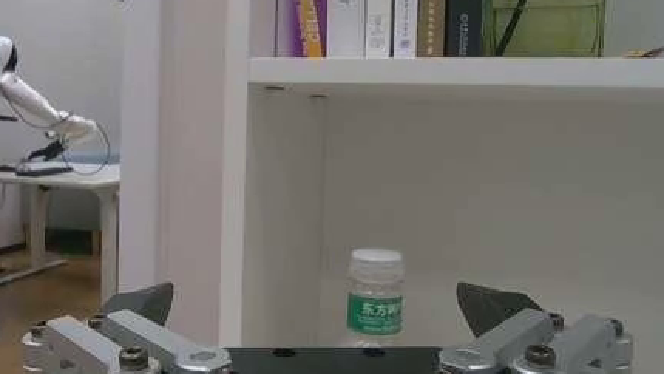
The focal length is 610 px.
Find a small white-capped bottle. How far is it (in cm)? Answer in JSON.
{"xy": [374, 294], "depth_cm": 43.5}
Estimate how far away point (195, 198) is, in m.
0.722
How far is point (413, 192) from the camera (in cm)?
63.6
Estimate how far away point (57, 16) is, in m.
4.758
